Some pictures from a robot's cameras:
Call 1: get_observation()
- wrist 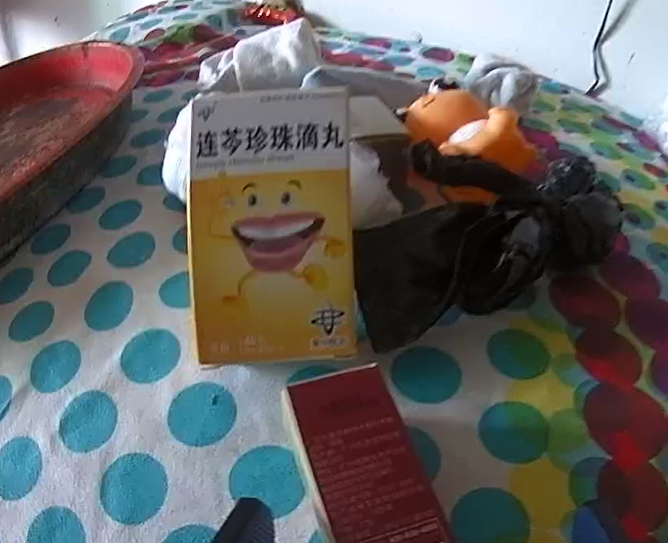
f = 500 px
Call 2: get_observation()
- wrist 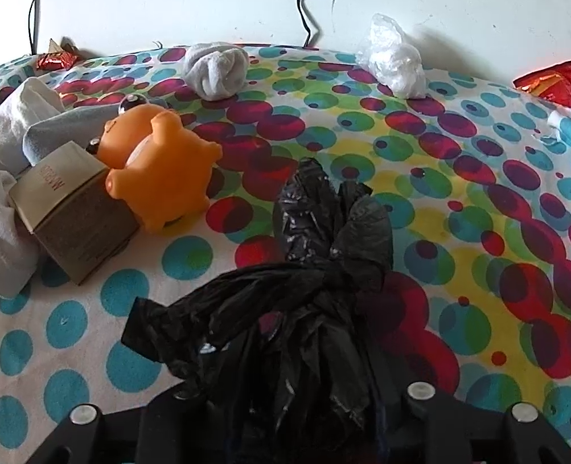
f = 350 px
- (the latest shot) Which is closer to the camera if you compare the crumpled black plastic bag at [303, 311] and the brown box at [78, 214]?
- the crumpled black plastic bag
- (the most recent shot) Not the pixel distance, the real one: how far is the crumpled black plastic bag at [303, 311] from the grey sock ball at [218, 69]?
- 196 mm
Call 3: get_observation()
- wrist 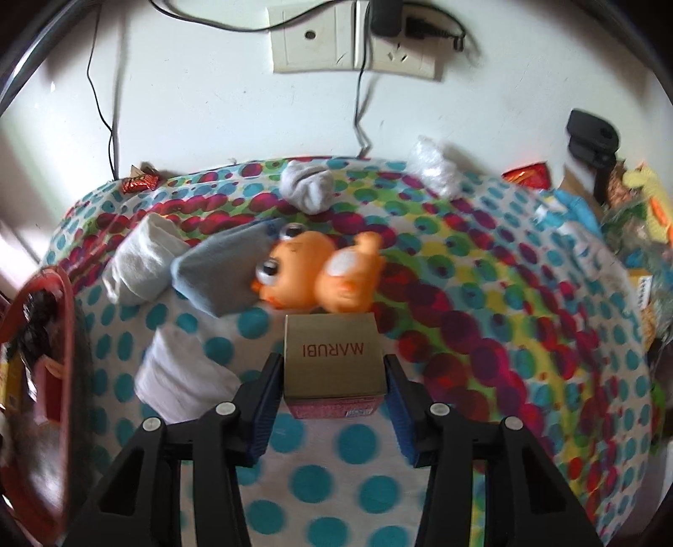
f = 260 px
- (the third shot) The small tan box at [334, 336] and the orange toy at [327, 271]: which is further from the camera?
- the orange toy
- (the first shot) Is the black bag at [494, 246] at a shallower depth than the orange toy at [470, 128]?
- yes
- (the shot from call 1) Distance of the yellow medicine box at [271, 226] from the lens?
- 151 mm
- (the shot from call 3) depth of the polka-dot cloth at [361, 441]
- 129 mm
